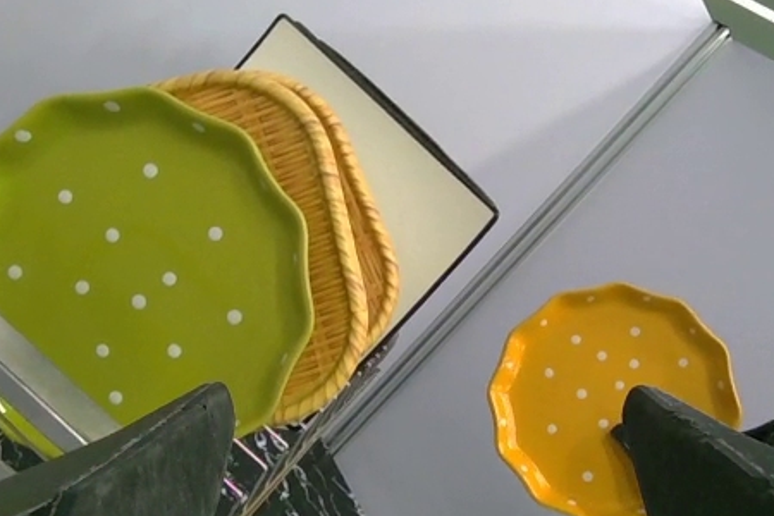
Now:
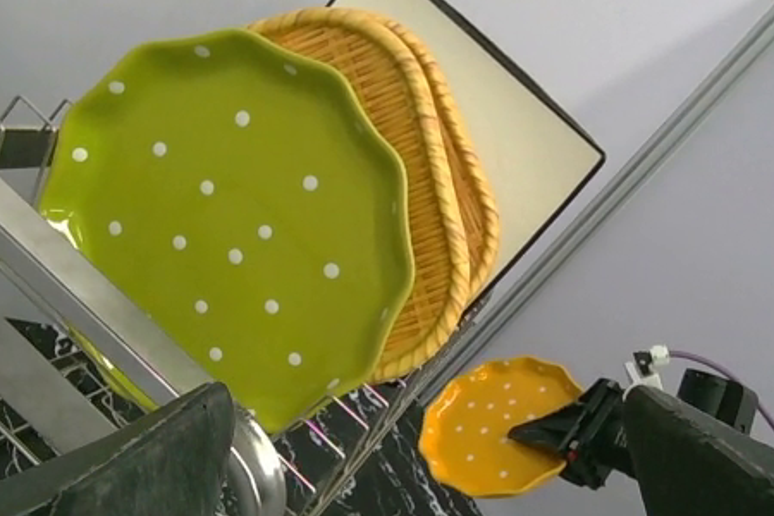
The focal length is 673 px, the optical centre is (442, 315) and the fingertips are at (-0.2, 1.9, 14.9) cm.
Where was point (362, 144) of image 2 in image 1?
[266, 199]
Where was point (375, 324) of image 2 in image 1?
[276, 367]
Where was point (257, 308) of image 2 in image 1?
[159, 352]
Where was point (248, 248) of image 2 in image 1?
[151, 294]
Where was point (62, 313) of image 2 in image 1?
out of view
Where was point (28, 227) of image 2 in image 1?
out of view
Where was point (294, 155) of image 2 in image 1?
[200, 207]
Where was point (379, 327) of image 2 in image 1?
[279, 371]
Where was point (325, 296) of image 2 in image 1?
[227, 341]
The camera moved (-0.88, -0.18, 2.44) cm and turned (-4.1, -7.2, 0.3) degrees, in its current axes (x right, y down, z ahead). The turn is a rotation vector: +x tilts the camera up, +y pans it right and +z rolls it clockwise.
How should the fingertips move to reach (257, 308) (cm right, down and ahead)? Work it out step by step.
Same point in image 1: (159, 352)
Lens distortion: small
With the camera's turn undone = (159, 352) rotated by (4.1, 7.2, -0.3) degrees = (254, 304)
Parallax in y = 304 - 308 = -4 px, too small to triangulate
Depth ~ 33.8 cm
Right of the camera = (x - centre x) * depth / focal length = (257 - 442) * 33.8 / 673 = -9.3 cm
Down from the camera = (y - centre y) * depth / focal length = (308 - 315) * 33.8 / 673 = -0.4 cm
Offset = (right, down, depth) - fingertips = (-9.3, -0.4, 33.8) - (-0.2, 1.9, 14.9) = (-9.1, -2.3, 18.9) cm
Between the fingers? no
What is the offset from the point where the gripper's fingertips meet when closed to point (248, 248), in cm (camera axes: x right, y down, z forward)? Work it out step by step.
Same point in image 1: (151, 294)
Lens distortion: small
With the camera's turn undone = (151, 294) rotated by (4.1, 7.2, -0.3) degrees = (245, 249)
Parallax in x = 245 - 248 = -3 px, too small to triangulate
Depth ~ 33.5 cm
Right of the camera = (x - centre x) * depth / focal length = (248 - 442) * 33.5 / 673 = -9.7 cm
Down from the camera = (y - centre y) * depth / focal length = (248 - 315) * 33.5 / 673 = -3.3 cm
Offset = (right, down, depth) - fingertips = (-9.7, -3.3, 33.5) - (-0.2, 1.9, 14.9) = (-9.5, -5.2, 18.6) cm
Between the fingers? no
